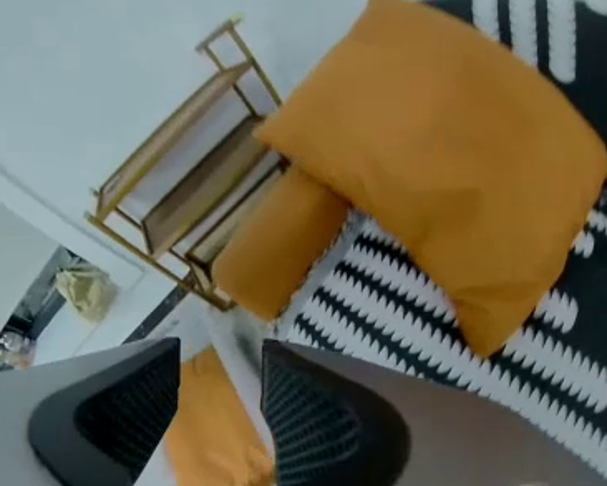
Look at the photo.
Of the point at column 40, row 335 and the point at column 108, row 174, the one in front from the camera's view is the point at column 108, row 174.
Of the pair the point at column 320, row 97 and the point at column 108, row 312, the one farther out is the point at column 108, row 312.
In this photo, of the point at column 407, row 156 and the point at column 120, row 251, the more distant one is the point at column 120, row 251.
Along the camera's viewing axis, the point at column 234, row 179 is 29.9 inches out.
